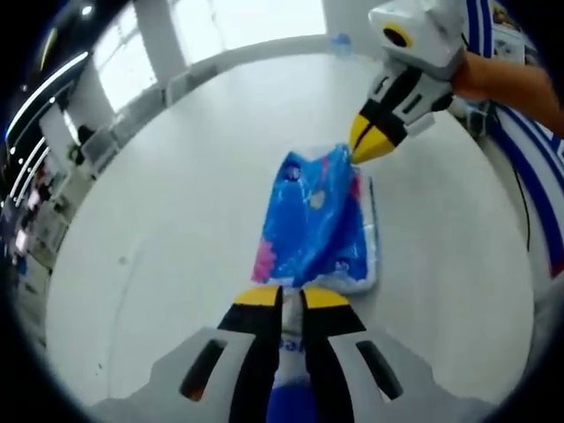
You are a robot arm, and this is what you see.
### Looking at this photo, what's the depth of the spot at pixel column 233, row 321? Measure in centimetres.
7.0

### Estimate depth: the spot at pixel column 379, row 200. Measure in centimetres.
18.9

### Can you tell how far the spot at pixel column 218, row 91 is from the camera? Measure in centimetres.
64.6

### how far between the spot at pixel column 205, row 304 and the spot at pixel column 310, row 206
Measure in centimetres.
13.5

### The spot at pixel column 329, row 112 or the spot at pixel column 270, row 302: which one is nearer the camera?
spot at pixel column 270, row 302

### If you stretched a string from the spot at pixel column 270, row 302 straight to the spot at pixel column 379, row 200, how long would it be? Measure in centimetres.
15.9

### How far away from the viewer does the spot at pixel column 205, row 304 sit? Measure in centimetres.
14.7

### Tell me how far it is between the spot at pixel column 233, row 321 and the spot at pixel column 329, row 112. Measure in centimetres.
37.3

